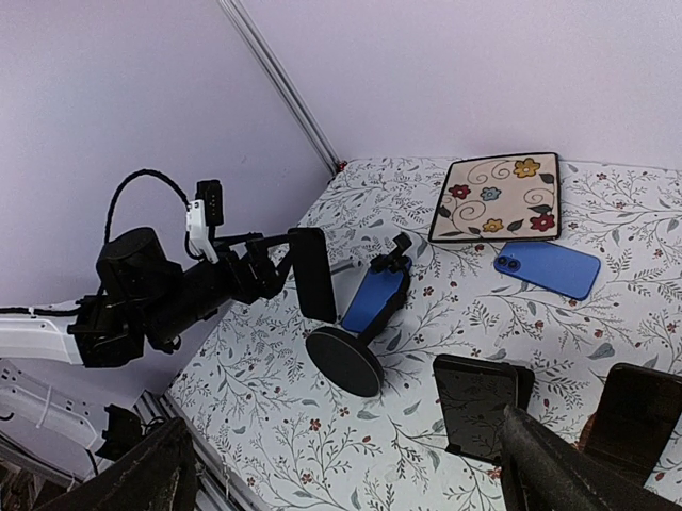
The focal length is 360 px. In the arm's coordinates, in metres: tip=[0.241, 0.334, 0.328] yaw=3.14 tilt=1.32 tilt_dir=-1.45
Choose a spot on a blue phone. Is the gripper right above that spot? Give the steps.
Blue phone: pixel (562, 270)
Going straight down, the gripper lands: below the image
Offset right in the image ~ 0.167 m
Offset up in the image ~ 0.262 m
Image right, in the arm's axes = (cos(yaw), sin(yaw)) = (cos(3.14), sin(3.14)) = (-1.000, 0.002)
Image up, in the arm's axes = (-sin(yaw), cos(yaw)) = (-0.002, -1.000)
Move = offset right * image right + offset up * image up = 0.167 * (-1.000, 0.002) + 0.262 * (-0.002, -1.000) = (-0.168, -0.262) m
New position = tip + move = (0.241, 0.334) + (-0.168, -0.262) = (0.073, 0.072) m
Length of the move = sqrt((-0.168)**2 + (-0.262)**2) = 0.311 m
Lined up (within 0.02 m)? 0.311 >= 0.02, so no
